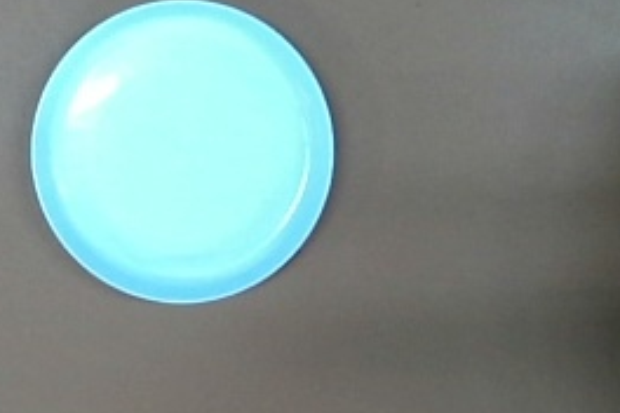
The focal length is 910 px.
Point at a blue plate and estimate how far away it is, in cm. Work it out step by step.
Position in the image: (184, 125)
Edge pixels: (31, 151), (332, 151)
Apparent span = 332 - 31 = 301 px
Real span ~ 18.6 cm
Depth = focal length * real span / apparent span = 910 * 18.6 / 301 = 56.2 cm
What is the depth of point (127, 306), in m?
0.593
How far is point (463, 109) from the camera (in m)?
0.570
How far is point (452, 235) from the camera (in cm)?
58.1
